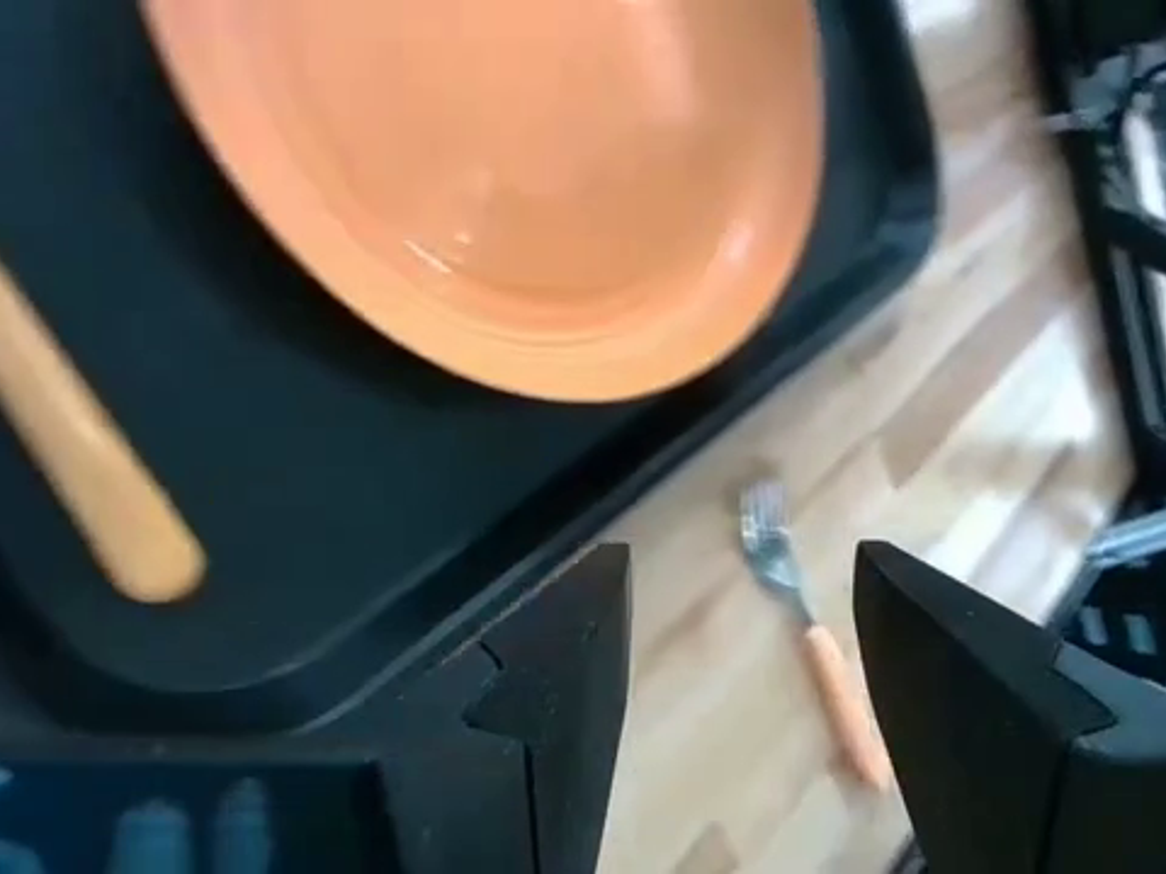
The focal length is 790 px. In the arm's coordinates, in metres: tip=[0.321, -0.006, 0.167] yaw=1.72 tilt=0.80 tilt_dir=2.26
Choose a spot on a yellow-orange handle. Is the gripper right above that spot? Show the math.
Yellow-orange handle: pixel (117, 501)
Spot straight below the gripper: (335, 516)
Error right in the picture ≈ -0.057 m
Error up in the picture ≈ 0.006 m
Picture right, in the arm's axes = (cos(yaw), sin(yaw)) = (cos(1.72), sin(1.72)) = (-0.149, 0.989)
Picture up, in the arm's axes = (-sin(yaw), cos(yaw)) = (-0.989, -0.149)
Move = error right × picture right + error up × picture up = -0.057 × (-0.149, 0.989) + 0.006 × (-0.989, -0.149) = (0.003, -0.057) m
New position = tip + move = (0.321, -0.006) + (0.003, -0.057) = (0.324, -0.063) m
Distance to move = √(0.003² + (-0.057)²) = 0.057 m
Lined up (within 0.02 m)? 0.057 ≥ 0.02, so no
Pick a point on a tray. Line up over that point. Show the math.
Tray: pixel (392, 494)
Spot straight below the gripper: (335, 516)
Error right in the picture ≈ 0.018 m
Error up in the picture ≈ 0.006 m
Picture right, in the arm's axes = (cos(yaw), sin(yaw)) = (cos(1.72), sin(1.72)) = (-0.149, 0.989)
Picture up, in the arm's axes = (-sin(yaw), cos(yaw)) = (-0.989, -0.149)
Move = error right × picture right + error up × picture up = 0.018 × (-0.149, 0.989) + 0.006 × (-0.989, -0.149) = (-0.009, 0.017) m
New position = tip + move = (0.321, -0.006) + (-0.009, 0.017) = (0.312, 0.011) m
Distance to move = √((-0.009)² + 0.017²) = 0.019 m
Lined up already (within 0.02 m)? 0.019 < 0.02, so yes
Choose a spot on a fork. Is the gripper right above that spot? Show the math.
Fork: pixel (763, 525)
Spot straight below the gripper: (335, 516)
Error right in the picture ≈ 0.197 m
Error up in the picture ≈ -0.013 m
Picture right, in the arm's axes = (cos(yaw), sin(yaw)) = (cos(1.72), sin(1.72)) = (-0.149, 0.989)
Picture up, in the arm's axes = (-sin(yaw), cos(yaw)) = (-0.989, -0.149)
Move = error right × picture right + error up × picture up = 0.197 × (-0.149, 0.989) + (-0.013) × (-0.989, -0.149) = (-0.016, 0.197) m
New position = tip + move = (0.321, -0.006) + (-0.016, 0.197) = (0.305, 0.191) m
Distance to move = √((-0.016)² + 0.197²) = 0.198 m
Lined up (within 0.02 m)? 0.198 ≥ 0.02, so no
